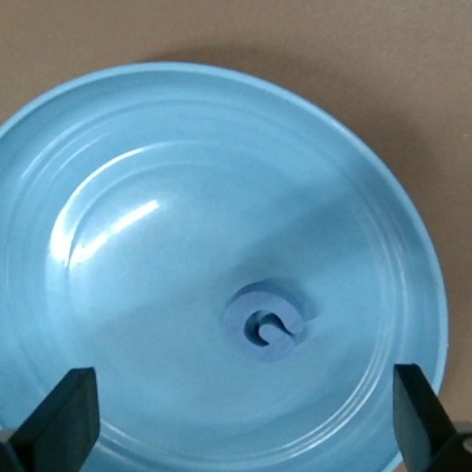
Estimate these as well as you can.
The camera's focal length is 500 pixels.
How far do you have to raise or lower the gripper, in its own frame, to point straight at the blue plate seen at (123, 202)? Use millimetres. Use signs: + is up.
50
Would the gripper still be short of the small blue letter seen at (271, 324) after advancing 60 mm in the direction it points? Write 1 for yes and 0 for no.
0
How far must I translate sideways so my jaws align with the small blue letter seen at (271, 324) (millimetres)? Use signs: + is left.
-8
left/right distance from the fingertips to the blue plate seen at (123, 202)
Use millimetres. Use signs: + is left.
52
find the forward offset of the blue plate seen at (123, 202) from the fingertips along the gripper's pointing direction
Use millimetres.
46
